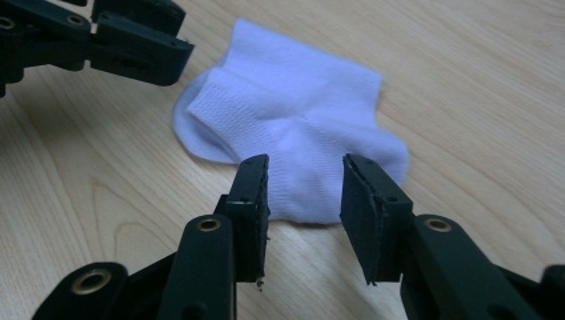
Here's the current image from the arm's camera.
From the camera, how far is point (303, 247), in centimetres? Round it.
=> about 12 centimetres
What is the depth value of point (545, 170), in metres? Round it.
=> about 0.13 metres
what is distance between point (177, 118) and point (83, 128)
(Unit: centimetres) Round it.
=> about 6 centimetres
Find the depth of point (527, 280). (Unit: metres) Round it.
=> about 0.06 metres
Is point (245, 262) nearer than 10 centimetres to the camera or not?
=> yes
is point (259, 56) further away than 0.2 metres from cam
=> no
